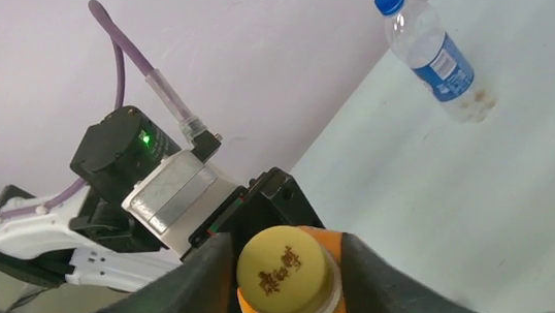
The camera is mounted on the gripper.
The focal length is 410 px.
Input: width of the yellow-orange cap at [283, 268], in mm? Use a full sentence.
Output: The width across the yellow-orange cap at [283, 268] works out to 31 mm.
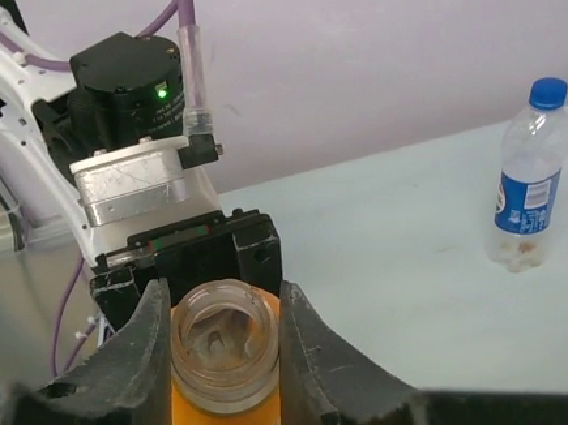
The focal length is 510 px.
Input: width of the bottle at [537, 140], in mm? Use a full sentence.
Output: The width across the bottle at [537, 140] works out to 57 mm.
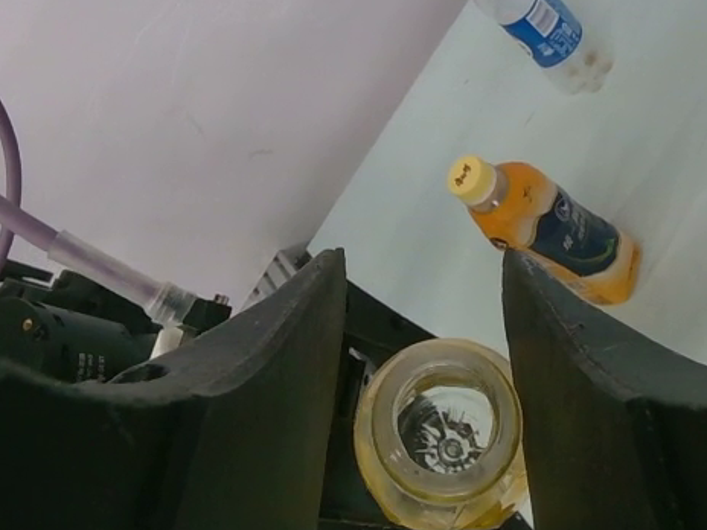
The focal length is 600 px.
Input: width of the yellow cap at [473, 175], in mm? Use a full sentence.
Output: The width across the yellow cap at [473, 175] works out to 31 mm.
